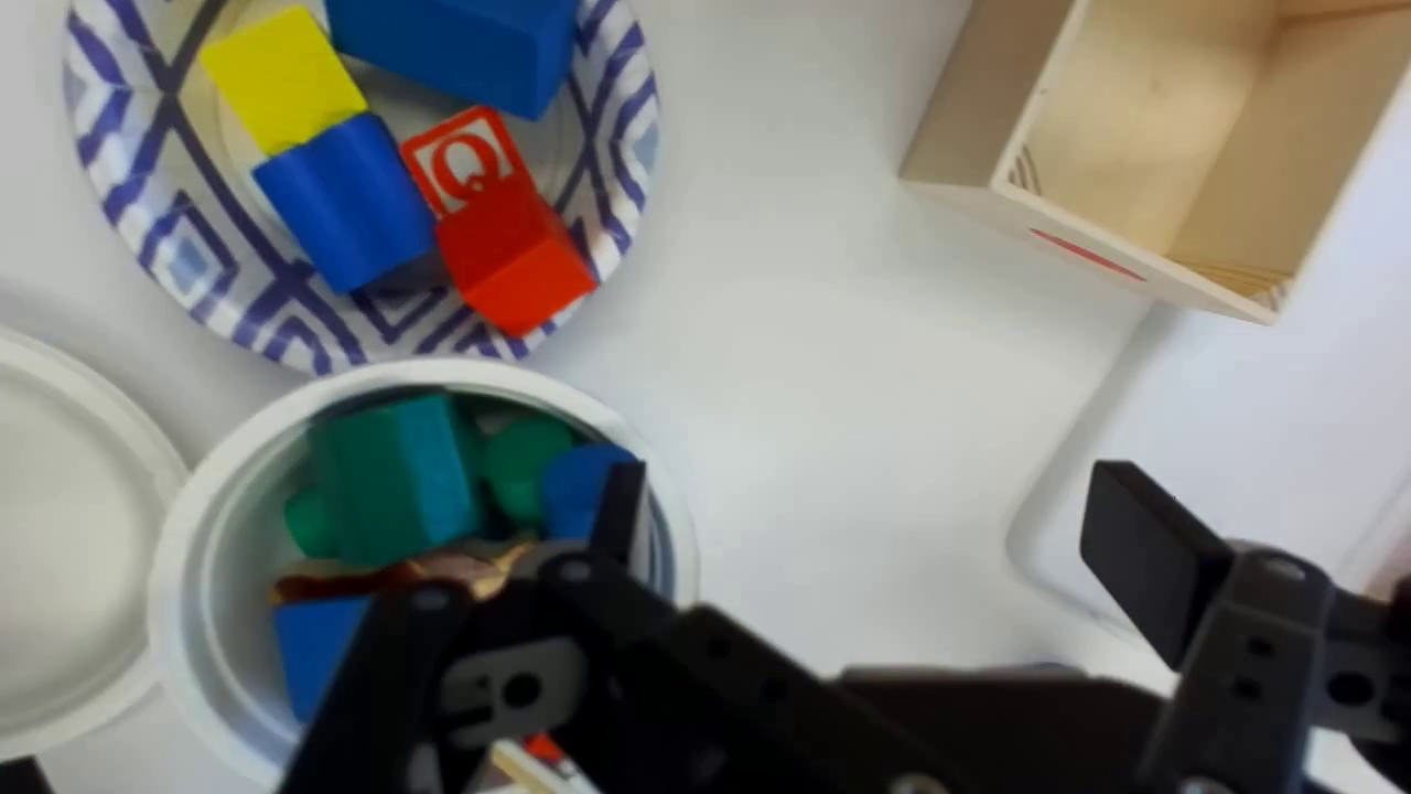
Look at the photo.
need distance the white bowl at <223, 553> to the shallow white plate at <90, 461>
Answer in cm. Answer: About 6.7 cm.
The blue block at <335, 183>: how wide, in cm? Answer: Roughly 3.5 cm.
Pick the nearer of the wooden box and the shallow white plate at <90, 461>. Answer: The shallow white plate.
